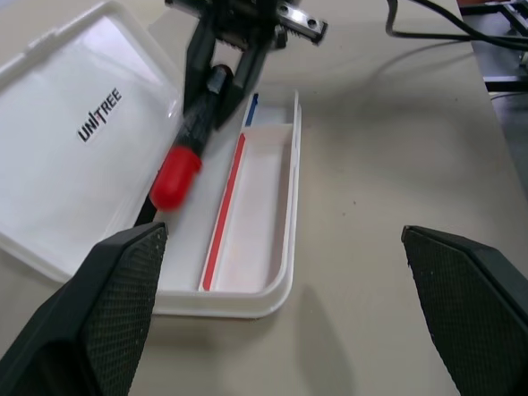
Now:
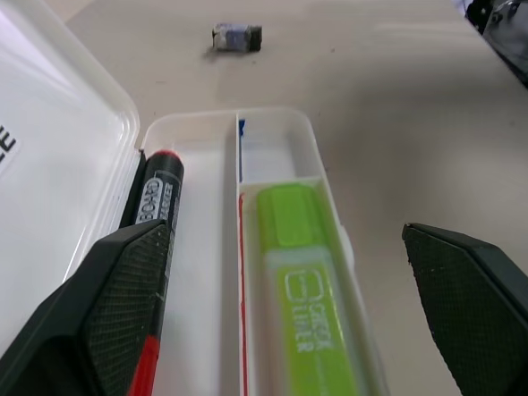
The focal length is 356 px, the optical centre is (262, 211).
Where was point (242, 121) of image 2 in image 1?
[256, 94]
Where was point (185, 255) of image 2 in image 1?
[209, 169]
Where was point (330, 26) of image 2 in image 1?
[345, 23]
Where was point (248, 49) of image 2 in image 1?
[276, 46]
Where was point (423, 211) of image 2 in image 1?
[362, 150]
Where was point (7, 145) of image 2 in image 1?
[117, 98]
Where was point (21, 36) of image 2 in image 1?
[125, 39]
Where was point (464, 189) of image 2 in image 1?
[397, 138]
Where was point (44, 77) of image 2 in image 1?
[135, 63]
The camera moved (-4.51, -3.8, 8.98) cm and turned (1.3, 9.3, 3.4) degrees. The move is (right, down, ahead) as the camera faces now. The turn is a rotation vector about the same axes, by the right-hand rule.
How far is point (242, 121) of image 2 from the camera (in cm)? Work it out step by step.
Match in image 1: (256, 94)
Lens distortion: small
Corrected for the turn = (256, 94) rotated by (-1.3, -9.3, -3.4) degrees = (191, 103)
Shift in x = 191 - 242 = -51 px
Pixels from centre = 191 - 262 = -71 px
Depth = (focal length × move right - pixels from centre × move ahead) / shift = (356 × (-4.51) - (-71) × 8.98) / (-51) = (-1605.56 - (-637.58)) / (-51) = -967.98 / (-51) = 19.0 cm
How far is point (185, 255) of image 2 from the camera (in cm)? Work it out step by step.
Match in image 1: (209, 169)
Lens distortion: small
Corrected for the turn = (209, 169) rotated by (-1.3, -9.3, -3.4) degrees = (146, 181)
Shift in y = 181 - 255 = -74 px
Pixels from centre = 181 - 211 = -30 px
Depth = (focal length × move down - pixels from centre × move ahead) / shift = (356 × (-3.8) - (-30) × 8.98) / (-74) = (-1352.8 - (-269.4)) / (-74) = -1083.4 / (-74) = 14.6 cm
